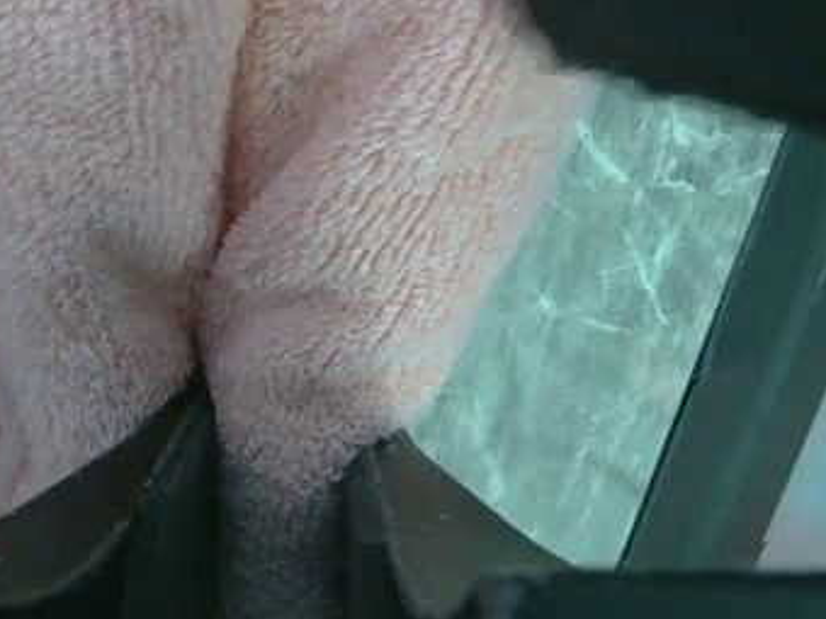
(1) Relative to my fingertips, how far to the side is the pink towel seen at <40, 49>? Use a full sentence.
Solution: Laterally, the pink towel seen at <40, 49> lies away from the gripper tips by 2.2 centimeters to the left.
